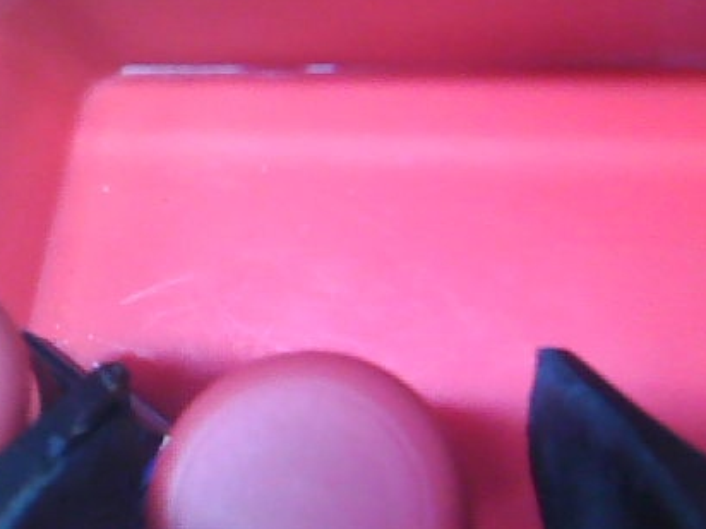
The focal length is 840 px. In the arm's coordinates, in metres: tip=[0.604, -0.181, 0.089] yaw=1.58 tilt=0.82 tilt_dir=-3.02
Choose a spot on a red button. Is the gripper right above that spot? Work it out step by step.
Red button: pixel (305, 487)
Going straight down, the gripper lands at: (347, 422)
Offset right in the image ≈ -0.003 m
Offset up in the image ≈ -0.011 m
Image right, in the arm's axes = (cos(yaw), sin(yaw)) = (cos(1.58), sin(1.58)) = (-0.009, 1.000)
Image up, in the arm's axes = (-sin(yaw), cos(yaw)) = (-1.000, -0.009)
Move = offset right · image right + offset up · image up = -0.003 · (-0.009, 1.000) + (-0.011) · (-1.000, -0.009) = (0.011, -0.003) m
Goal = tip + move = (0.604, -0.181) + (0.011, -0.003) = (0.615, -0.184) m
Length of the move = √(0.011² + (-0.003)²) = 0.011 m
Lined up (within 0.02 m)? 0.011 < 0.02, so yes
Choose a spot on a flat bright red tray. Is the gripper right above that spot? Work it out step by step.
Flat bright red tray: pixel (468, 194)
Going straight down, the gripper lands at: (347, 422)
Offset right in the image ≈ 0.022 m
Offset up in the image ≈ 0.060 m
Image right, in the arm's axes = (cos(yaw), sin(yaw)) = (cos(1.58), sin(1.58)) = (-0.009, 1.000)
Image up, in the arm's axes = (-sin(yaw), cos(yaw)) = (-1.000, -0.009)
Move = offset right · image right + offset up · image up = 0.022 · (-0.009, 1.000) + 0.060 · (-1.000, -0.009) = (-0.060, 0.021) m
Goal = tip + move = (0.604, -0.181) + (-0.060, 0.021) = (0.544, -0.160) m
Length of the move = √((-0.060)² + 0.021²) = 0.064 m
Lined up (within 0.02 m)? 0.064 ≥ 0.02, so no
